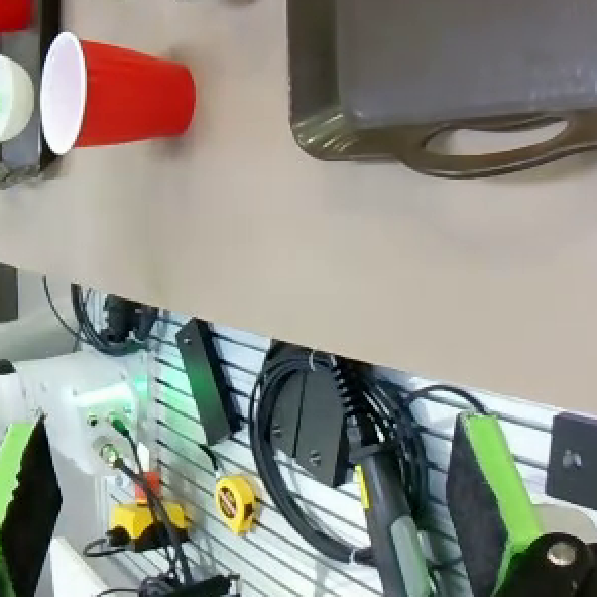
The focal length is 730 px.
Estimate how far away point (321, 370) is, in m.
0.665
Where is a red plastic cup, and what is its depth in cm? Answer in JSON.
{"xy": [103, 93], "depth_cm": 54.4}
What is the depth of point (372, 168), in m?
0.433
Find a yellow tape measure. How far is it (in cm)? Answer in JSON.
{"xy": [234, 495], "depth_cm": 80.7}
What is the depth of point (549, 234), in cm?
33.0
